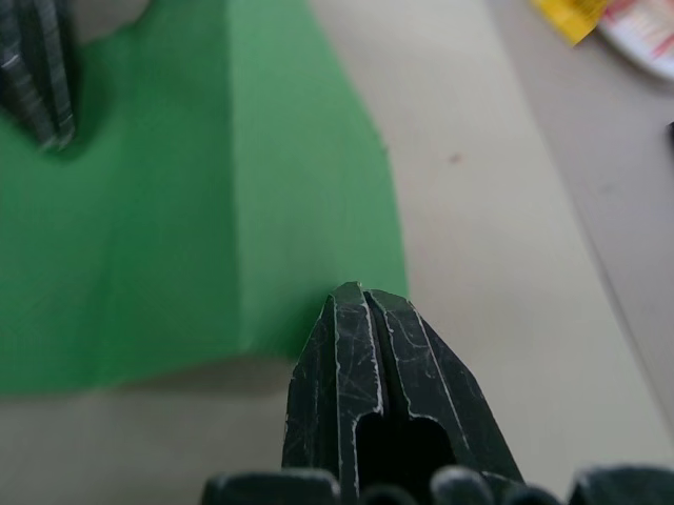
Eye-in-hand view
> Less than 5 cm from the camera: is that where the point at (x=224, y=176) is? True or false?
false
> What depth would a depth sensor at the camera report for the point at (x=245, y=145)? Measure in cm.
9.2 cm
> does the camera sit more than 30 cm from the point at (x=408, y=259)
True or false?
false
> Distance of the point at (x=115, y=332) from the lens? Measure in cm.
8.8 cm
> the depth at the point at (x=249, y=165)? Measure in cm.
9.1 cm
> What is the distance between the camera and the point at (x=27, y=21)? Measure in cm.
9.8 cm
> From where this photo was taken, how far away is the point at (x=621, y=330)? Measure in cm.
15.5 cm
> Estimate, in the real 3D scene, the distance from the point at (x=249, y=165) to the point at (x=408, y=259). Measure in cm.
5.5 cm
